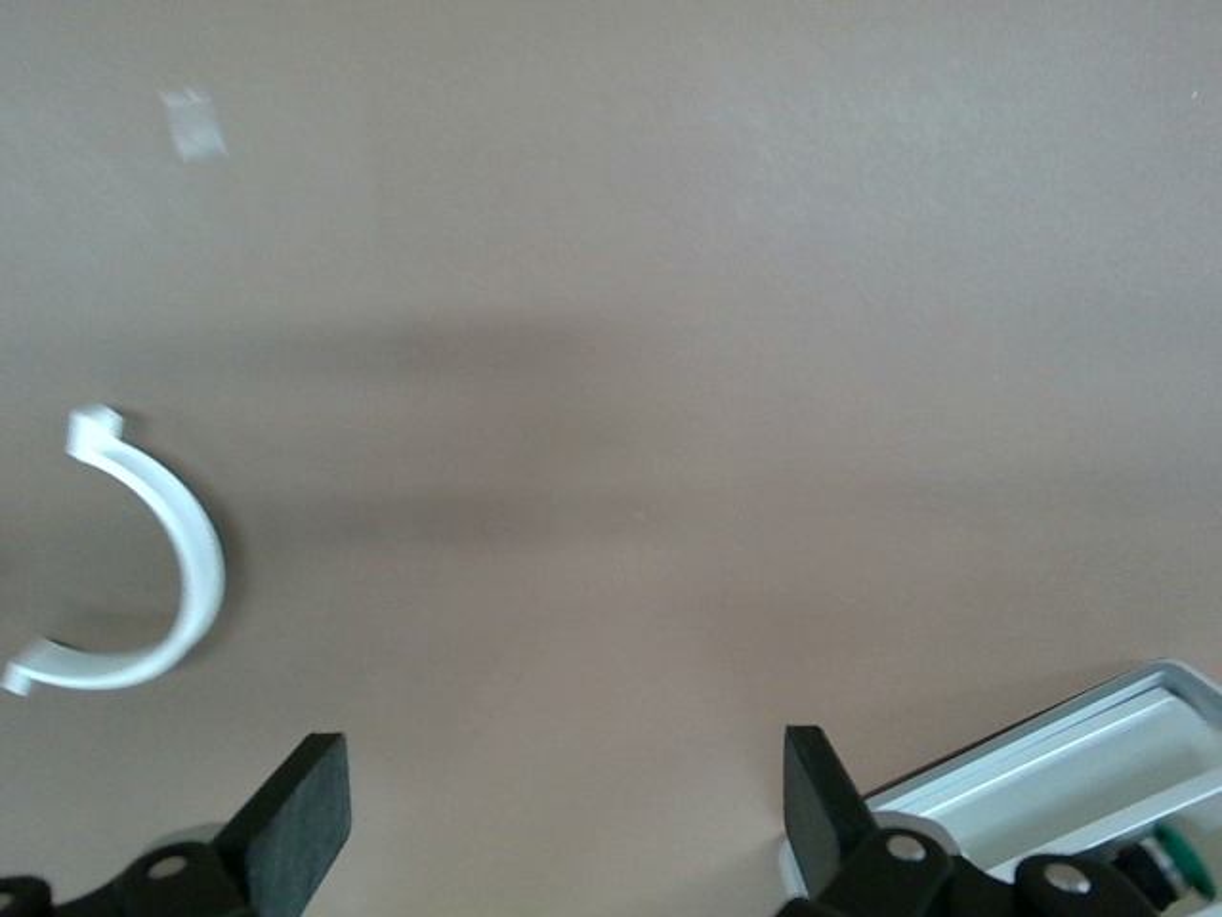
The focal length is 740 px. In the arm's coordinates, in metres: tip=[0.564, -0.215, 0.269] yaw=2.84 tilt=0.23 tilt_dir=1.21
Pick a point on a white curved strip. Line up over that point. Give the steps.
White curved strip: at (96, 428)
Going straight down, the gripper lands at: (604, 427)
Offset right in the image ~ -0.288 m
Offset up in the image ~ 0.007 m
Image right, in the arm's axes = (cos(yaw), sin(yaw)) = (cos(2.84), sin(2.84)) = (-0.955, 0.297)
Image up, in the arm's axes = (-sin(yaw), cos(yaw)) = (-0.297, -0.955)
Move = offset right * image right + offset up * image up = -0.288 * (-0.955, 0.297) + 0.007 * (-0.297, -0.955) = (0.273, -0.092) m
New position = tip + move = (0.564, -0.215) + (0.273, -0.092) = (0.837, -0.307) m
Length of the move = sqrt(0.273**2 + (-0.092)**2) = 0.288 m
Lined up already (within 0.02 m)? 0.288 >= 0.02, so no
